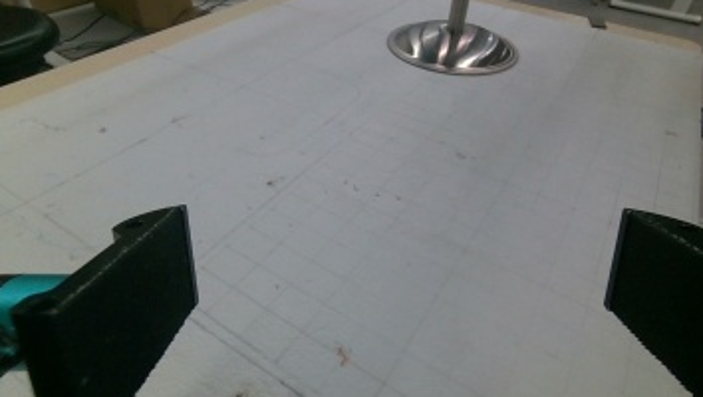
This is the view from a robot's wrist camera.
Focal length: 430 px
In this image, the depth of the point at (406, 139) is roughly 352 mm.
In this photo, of the point at (485, 155) and the point at (225, 356), the one closer to the camera is the point at (225, 356).
Comparing how far the point at (445, 304) and the point at (400, 195) are from the camera, the farther is the point at (400, 195).
The Euclidean distance from the point at (400, 195) to the point at (445, 304) measures 92 mm.
Comparing the point at (271, 42) with the point at (281, 120), the object at greater depth is the point at (271, 42).
